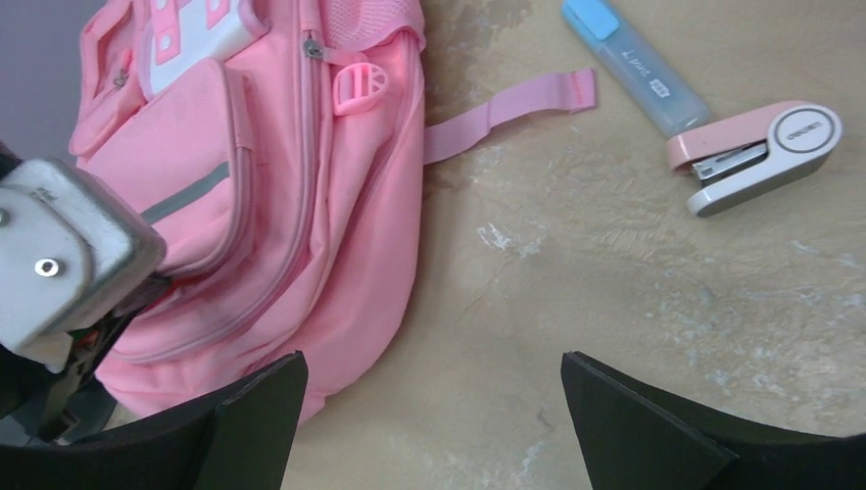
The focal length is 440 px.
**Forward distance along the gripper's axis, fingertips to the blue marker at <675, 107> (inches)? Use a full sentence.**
Along where the gripper points, the separation between its tips and the blue marker at <675, 107> is 5.5 inches.

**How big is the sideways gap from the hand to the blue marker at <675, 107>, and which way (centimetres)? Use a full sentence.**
The left/right displacement of the blue marker at <675, 107> relative to the tool tip is 13.0 centimetres right.

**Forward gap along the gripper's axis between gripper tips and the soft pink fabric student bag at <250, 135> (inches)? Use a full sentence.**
Along where the gripper points, the separation between its tips and the soft pink fabric student bag at <250, 135> is 6.2 inches.

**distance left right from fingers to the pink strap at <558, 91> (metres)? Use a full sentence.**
Measured sideways from the fingers, the position of the pink strap at <558, 91> is 0.079 metres right.

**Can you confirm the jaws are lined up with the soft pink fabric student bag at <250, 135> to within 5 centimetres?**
no

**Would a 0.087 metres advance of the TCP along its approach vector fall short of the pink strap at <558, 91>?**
yes

